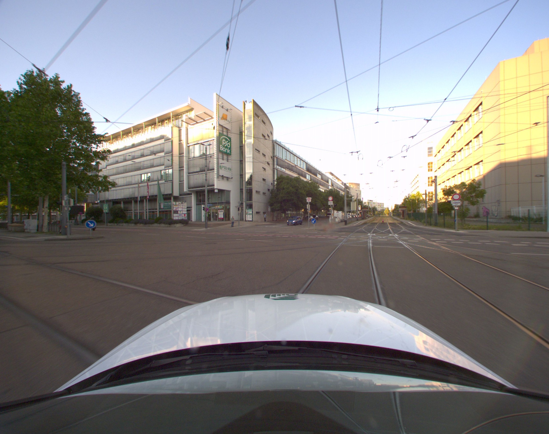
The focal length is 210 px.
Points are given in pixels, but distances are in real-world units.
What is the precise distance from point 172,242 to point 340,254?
1105 centimetres

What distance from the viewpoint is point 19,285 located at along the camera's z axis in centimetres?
507

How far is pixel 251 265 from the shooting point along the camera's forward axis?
688 centimetres

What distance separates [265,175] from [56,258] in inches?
1581

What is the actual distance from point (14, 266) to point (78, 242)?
8.88 meters

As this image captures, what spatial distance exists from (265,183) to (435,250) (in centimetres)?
3975

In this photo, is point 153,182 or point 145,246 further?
point 153,182

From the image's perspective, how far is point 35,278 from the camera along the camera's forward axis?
18.7 feet

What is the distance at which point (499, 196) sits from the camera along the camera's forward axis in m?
28.6

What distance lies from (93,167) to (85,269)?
68.9 ft

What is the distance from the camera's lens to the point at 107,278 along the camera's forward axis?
5.60 m

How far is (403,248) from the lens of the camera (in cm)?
1002

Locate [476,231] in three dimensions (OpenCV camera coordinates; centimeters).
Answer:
(1735, 138, 1799)

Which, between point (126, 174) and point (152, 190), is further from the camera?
point (126, 174)

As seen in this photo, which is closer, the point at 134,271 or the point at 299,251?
the point at 134,271

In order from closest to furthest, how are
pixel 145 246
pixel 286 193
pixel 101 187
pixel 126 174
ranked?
1. pixel 145 246
2. pixel 101 187
3. pixel 286 193
4. pixel 126 174

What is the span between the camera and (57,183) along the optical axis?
64.3 ft

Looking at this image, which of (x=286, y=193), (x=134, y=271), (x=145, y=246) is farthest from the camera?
(x=286, y=193)

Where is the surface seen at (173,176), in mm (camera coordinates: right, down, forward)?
(-24037, -8943, 47335)

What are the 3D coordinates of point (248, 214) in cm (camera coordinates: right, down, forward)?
(-537, -29, 3657)

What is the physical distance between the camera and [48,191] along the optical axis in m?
18.4

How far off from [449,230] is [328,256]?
19.5 metres

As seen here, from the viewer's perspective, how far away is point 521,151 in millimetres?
26950
